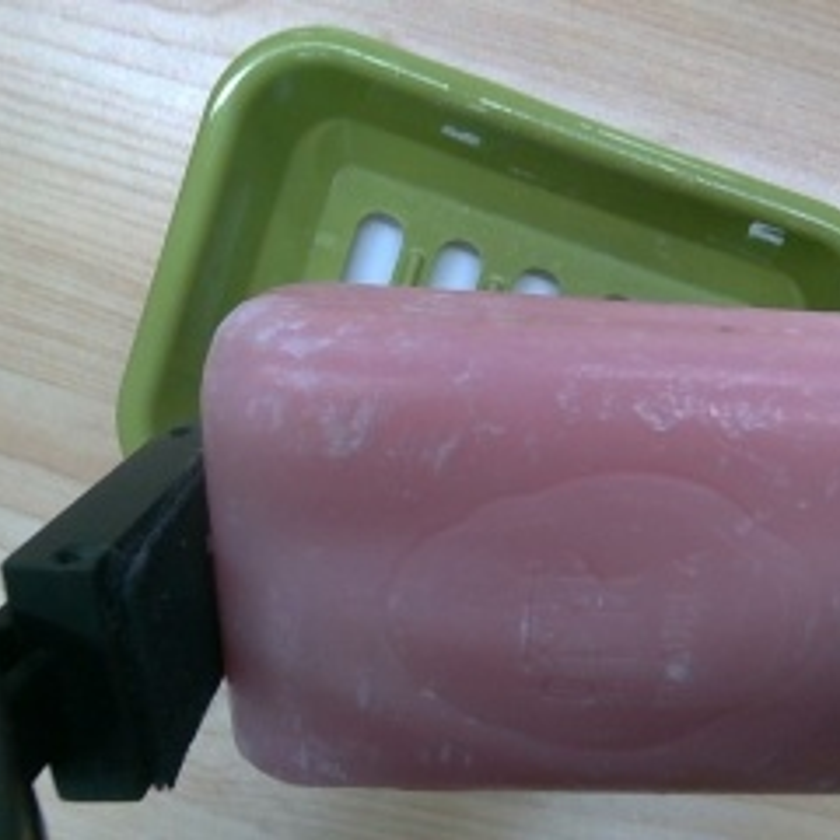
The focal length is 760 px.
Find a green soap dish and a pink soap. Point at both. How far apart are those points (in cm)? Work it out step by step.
Green soap dish: at (362, 145), depth: about 15.3 cm
Pink soap: at (603, 519), depth: about 6.7 cm
Offset across the image: about 7.6 cm
Depth offset = 15.3 - 6.7 = 8.6 cm
Straight-line distance = sqrt(offset across the image^2 + depth offset^2) = sqrt(7.6^2 + 8.6^2) = 11.5 cm
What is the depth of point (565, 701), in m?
0.073
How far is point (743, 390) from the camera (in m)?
0.065
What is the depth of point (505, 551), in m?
0.068
